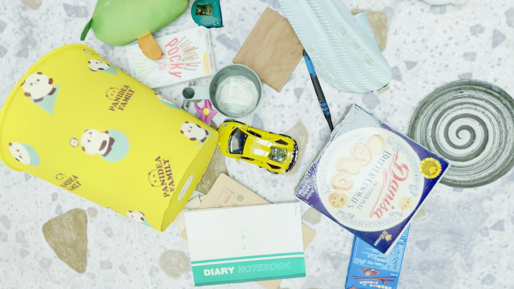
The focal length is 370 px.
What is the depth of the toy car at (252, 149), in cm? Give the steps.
Opposite edges: (217, 130), (297, 154)
Real size ≈ 15.0 cm
Apparent size = √((297 − 217)² + (154 − 130)²) = 84 px
Depth = focal length × real size ÷ apparent size = 370 × 15.0 ÷ 84 = 66.1 cm
